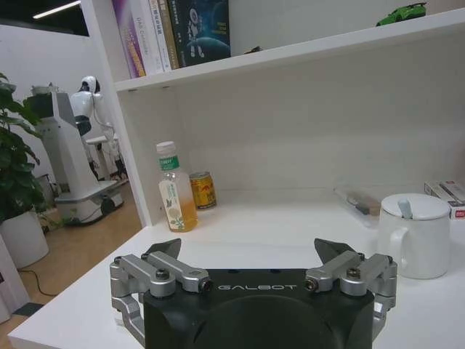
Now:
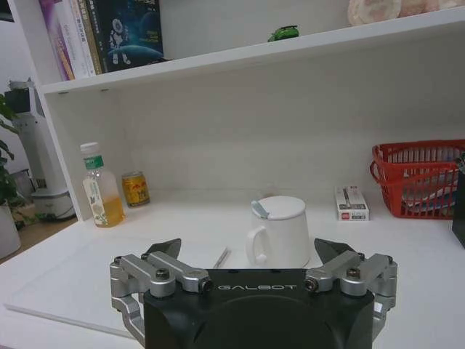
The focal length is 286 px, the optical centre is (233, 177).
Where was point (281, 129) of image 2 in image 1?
[362, 123]
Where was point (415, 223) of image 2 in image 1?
out of view
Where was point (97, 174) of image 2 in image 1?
[173, 176]
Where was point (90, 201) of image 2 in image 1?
[166, 205]
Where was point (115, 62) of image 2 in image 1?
[193, 55]
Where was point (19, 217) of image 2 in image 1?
[44, 222]
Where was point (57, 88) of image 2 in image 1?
[129, 85]
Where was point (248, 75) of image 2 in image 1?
[326, 66]
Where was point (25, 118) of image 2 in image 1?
[48, 123]
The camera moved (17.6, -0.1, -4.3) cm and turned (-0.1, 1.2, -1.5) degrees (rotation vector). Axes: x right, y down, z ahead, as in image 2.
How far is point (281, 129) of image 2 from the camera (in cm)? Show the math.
In image 1: (362, 123)
Lens distortion: small
With the camera's turn undone = (362, 123) rotated by (0.1, -1.2, 1.5) degrees = (356, 126)
Disparity in x = 356 - 281 = 75 px
Pixels from centre = 356 - 233 = 123 px
Depth = (focal length * move right - pixels from centre * move ahead) / disparity = (286 * 17.6 - 123 * (-4.3)) / 75 = (5033.6 - (-528.9)) / 75 = 5562.5 / 75 = 74.2 cm
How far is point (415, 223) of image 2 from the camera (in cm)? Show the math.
In image 1: out of view, so can't triangulate
Depth ~ 52.5 cm
